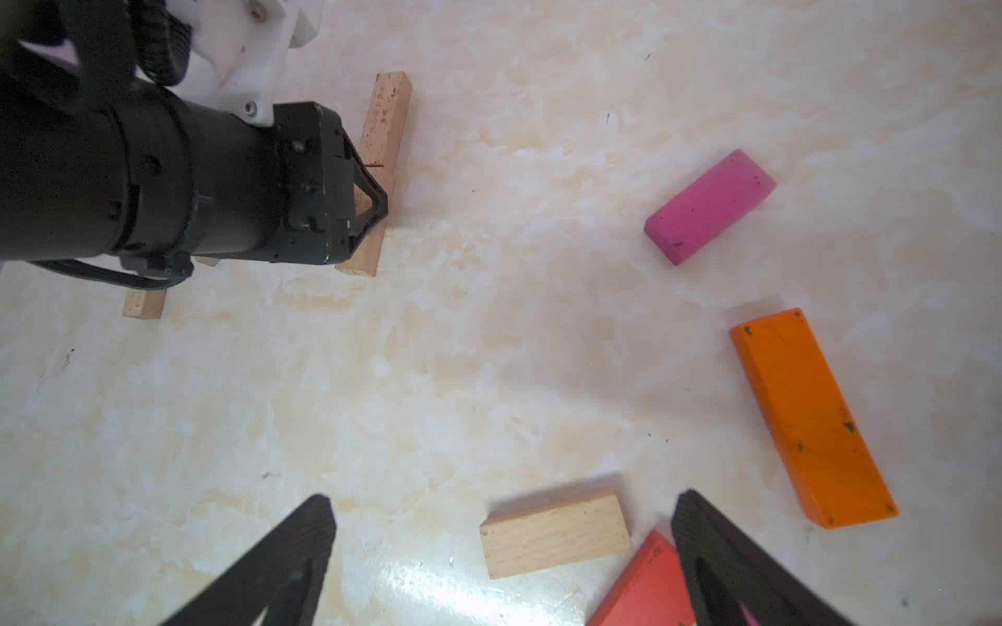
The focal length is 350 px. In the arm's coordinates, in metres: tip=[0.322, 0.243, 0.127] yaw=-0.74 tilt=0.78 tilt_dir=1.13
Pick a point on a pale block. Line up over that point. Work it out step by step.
Pale block: pixel (556, 534)
Going straight down, the gripper lands at: (553, 466)
Error right in the picture ≈ 0.001 m
Error up in the picture ≈ -0.030 m
Picture right, in the arm's axes = (cos(yaw), sin(yaw)) = (cos(-0.74), sin(-0.74)) = (0.738, -0.674)
Picture up, in the arm's axes = (-sin(yaw), cos(yaw)) = (0.674, 0.738)
Move = error right × picture right + error up × picture up = 0.001 × (0.738, -0.674) + (-0.030) × (0.674, 0.738) = (-0.019, -0.023) m
Target = tip + move = (0.322, 0.243) + (-0.019, -0.023) = (0.303, 0.220) m
Distance to move = √((-0.019)² + (-0.023)²) = 0.030 m
Lined up before moving (within 0.02 m)? 0.030 ≥ 0.02, so no
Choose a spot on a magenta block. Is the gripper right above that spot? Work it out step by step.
Magenta block: pixel (710, 206)
Going straight down, the gripper lands at: (553, 466)
Error right in the picture ≈ 0.092 m
Error up in the picture ≈ 0.129 m
Picture right, in the arm's axes = (cos(yaw), sin(yaw)) = (cos(-0.74), sin(-0.74)) = (0.738, -0.674)
Picture up, in the arm's axes = (-sin(yaw), cos(yaw)) = (0.674, 0.738)
Move = error right × picture right + error up × picture up = 0.092 × (0.738, -0.674) + 0.129 × (0.674, 0.738) = (0.155, 0.033) m
Target = tip + move = (0.322, 0.243) + (0.155, 0.033) = (0.477, 0.276) m
Distance to move = √(0.155² + 0.033²) = 0.158 m
Lined up (within 0.02 m)? 0.158 ≥ 0.02, so no
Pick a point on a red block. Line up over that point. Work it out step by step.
Red block: pixel (645, 585)
Going straight down, the gripper lands at: (553, 466)
Error right in the picture ≈ 0.042 m
Error up in the picture ≈ -0.047 m
Picture right, in the arm's axes = (cos(yaw), sin(yaw)) = (cos(-0.74), sin(-0.74)) = (0.738, -0.674)
Picture up, in the arm's axes = (-sin(yaw), cos(yaw)) = (0.674, 0.738)
Move = error right × picture right + error up × picture up = 0.042 × (0.738, -0.674) + (-0.047) × (0.674, 0.738) = (-0.001, -0.063) m
Target = tip + move = (0.322, 0.243) + (-0.001, -0.063) = (0.321, 0.180) m
Distance to move = √((-0.001)² + (-0.063)²) = 0.063 m
Lined up before moving (within 0.02 m)? 0.063 ≥ 0.02, so no
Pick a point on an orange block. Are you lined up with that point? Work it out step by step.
Orange block: pixel (811, 417)
Going straight down, the gripper lands at: (553, 466)
Error right in the picture ≈ 0.120 m
Error up in the picture ≈ 0.026 m
Picture right, in the arm's axes = (cos(yaw), sin(yaw)) = (cos(-0.74), sin(-0.74)) = (0.738, -0.674)
Picture up, in the arm's axes = (-sin(yaw), cos(yaw)) = (0.674, 0.738)
Move = error right × picture right + error up × picture up = 0.120 × (0.738, -0.674) + 0.026 × (0.674, 0.738) = (0.106, -0.062) m
Target = tip + move = (0.322, 0.243) + (0.106, -0.062) = (0.428, 0.181) m
Distance to move = √(0.106² + (-0.062)²) = 0.123 m
Lined up (within 0.02 m)? 0.123 ≥ 0.02, so no
